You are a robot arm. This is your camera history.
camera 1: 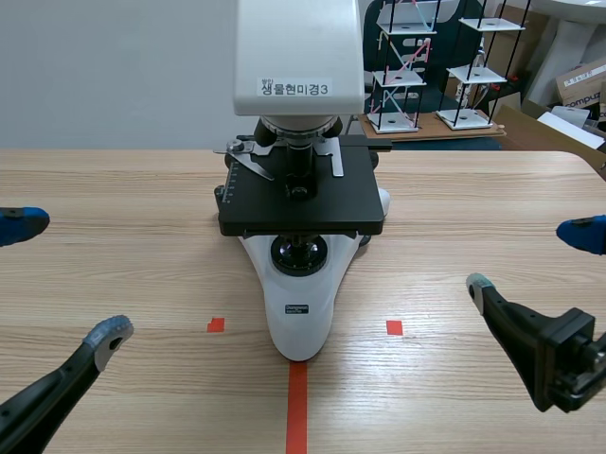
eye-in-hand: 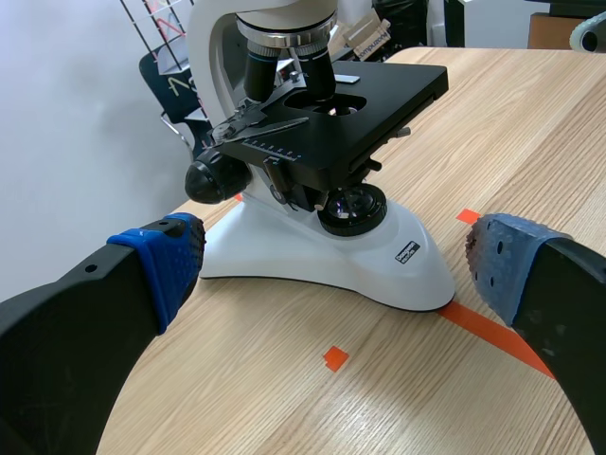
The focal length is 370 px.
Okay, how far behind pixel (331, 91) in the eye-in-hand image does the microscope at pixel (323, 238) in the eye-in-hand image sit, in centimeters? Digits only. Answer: 5.0
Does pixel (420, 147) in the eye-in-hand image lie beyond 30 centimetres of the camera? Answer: yes
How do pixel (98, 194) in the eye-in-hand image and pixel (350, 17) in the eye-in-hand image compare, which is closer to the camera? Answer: pixel (98, 194) in the eye-in-hand image
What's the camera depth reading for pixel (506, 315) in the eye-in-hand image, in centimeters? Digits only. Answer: 10.2
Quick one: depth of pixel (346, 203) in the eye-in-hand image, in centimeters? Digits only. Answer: 34.3
